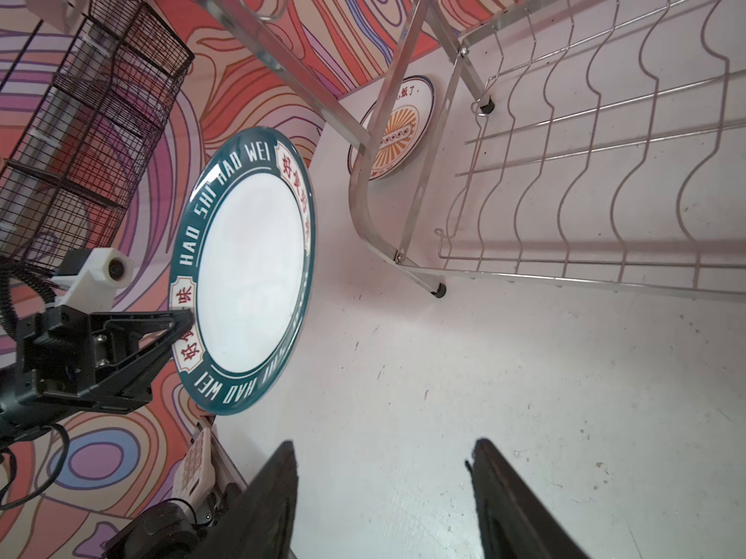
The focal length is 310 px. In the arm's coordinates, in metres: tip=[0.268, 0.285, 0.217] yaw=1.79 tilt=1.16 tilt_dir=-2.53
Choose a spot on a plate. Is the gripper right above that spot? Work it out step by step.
Plate: pixel (243, 249)
Going straight down, the gripper lands at: (562, 468)
Error right in the picture ≈ -0.146 m
Error up in the picture ≈ 0.146 m
Picture right, in the arm's axes = (cos(yaw), sin(yaw)) = (cos(1.79), sin(1.79)) = (-0.217, 0.976)
Picture up, in the arm's axes = (-sin(yaw), cos(yaw)) = (-0.976, -0.217)
Move = error right * picture right + error up * picture up = -0.146 * (-0.217, 0.976) + 0.146 * (-0.976, -0.217) = (-0.111, -0.174) m
New position = tip + move = (0.268, 0.285) + (-0.111, -0.174) = (0.157, 0.111) m
Length of the move = sqrt((-0.111)^2 + (-0.174)^2) = 0.206 m
Lined up (within 0.02 m)? 0.206 >= 0.02, so no
